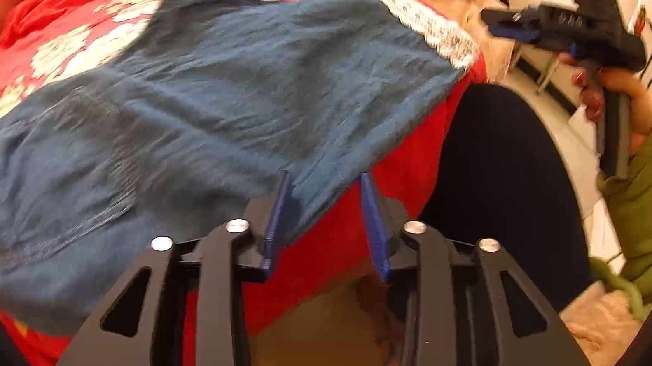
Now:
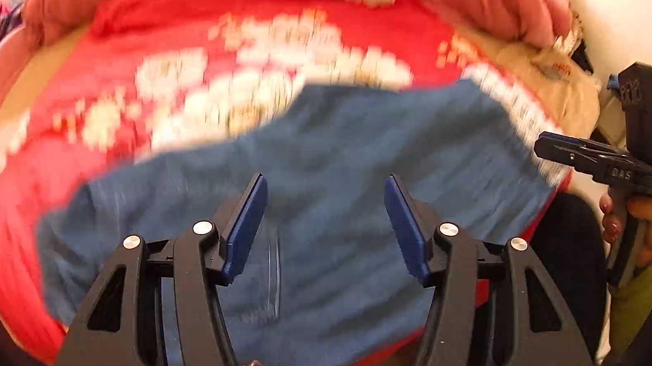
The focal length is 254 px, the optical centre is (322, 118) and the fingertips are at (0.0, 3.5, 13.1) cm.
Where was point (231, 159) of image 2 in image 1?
[84, 84]
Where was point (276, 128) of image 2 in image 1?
[131, 52]
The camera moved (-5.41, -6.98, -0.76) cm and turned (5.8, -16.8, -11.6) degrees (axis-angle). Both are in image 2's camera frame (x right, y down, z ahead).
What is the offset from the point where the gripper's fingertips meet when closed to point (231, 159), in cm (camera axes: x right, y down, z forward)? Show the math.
Match in image 1: (84, 84)
Lens distortion: too large to triangulate
Depth ≈ 18.2 cm
Right of the camera ≈ -6.9 cm
Down from the camera ≈ 3.1 cm
Offset = (right, down, depth) − fingertips = (-6.9, 3.1, 18.2) − (0.0, 3.5, 13.1) = (-6.9, -0.4, 5.1) cm
If I closed now, would that point be between the fingertips? no
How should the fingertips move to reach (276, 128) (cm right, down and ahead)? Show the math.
Match in image 1: (131, 52)
Lens distortion: too large to triangulate
Depth ≈ 21.4 cm
Right of the camera = (x − centre x) × depth ÷ focal length = (276 − 322) × 21.4 ÷ 254 = -3.9 cm
Down from the camera = (y − centre y) × depth ÷ focal length = (128 − 118) × 21.4 ÷ 254 = 0.8 cm
Offset = (right, down, depth) − fingertips = (-3.9, 0.8, 21.4) − (0.0, 3.5, 13.1) = (-3.9, -2.7, 8.3) cm
If I closed now, would that point be between the fingertips? no
